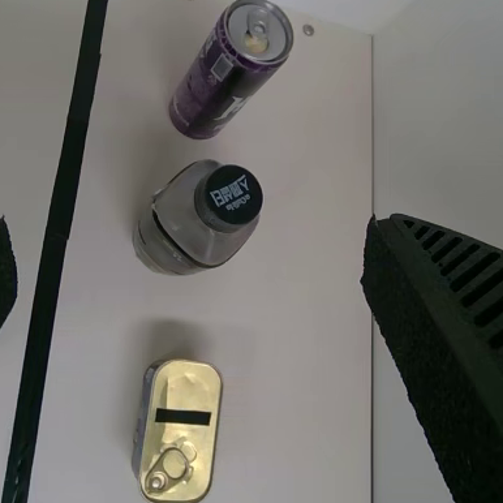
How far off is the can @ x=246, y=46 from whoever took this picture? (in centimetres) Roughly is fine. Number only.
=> 36
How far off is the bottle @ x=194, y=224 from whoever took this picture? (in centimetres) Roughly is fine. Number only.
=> 33
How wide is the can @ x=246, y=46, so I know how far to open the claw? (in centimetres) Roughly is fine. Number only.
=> 5
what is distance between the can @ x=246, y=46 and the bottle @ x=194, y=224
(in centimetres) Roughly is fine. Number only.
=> 13
